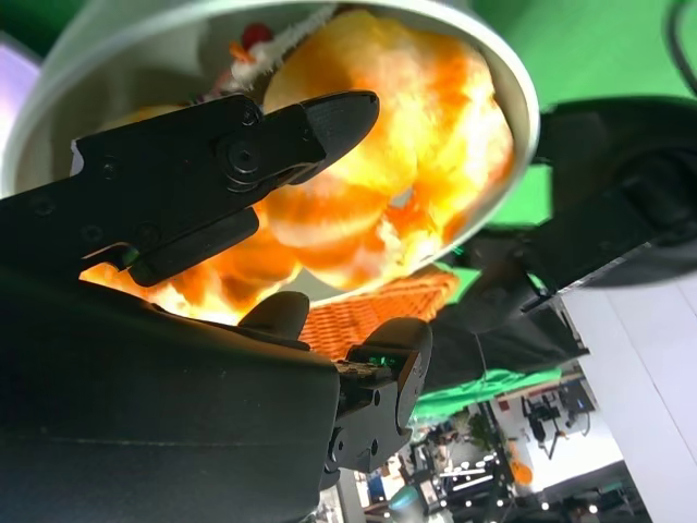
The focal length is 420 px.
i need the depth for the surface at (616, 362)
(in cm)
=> 234.8 centimeters
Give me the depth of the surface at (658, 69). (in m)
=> 0.305 meters
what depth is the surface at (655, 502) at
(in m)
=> 2.158 meters
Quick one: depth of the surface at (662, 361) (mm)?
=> 2147 millimeters
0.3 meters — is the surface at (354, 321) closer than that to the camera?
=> no
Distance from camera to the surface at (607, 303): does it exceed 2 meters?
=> yes
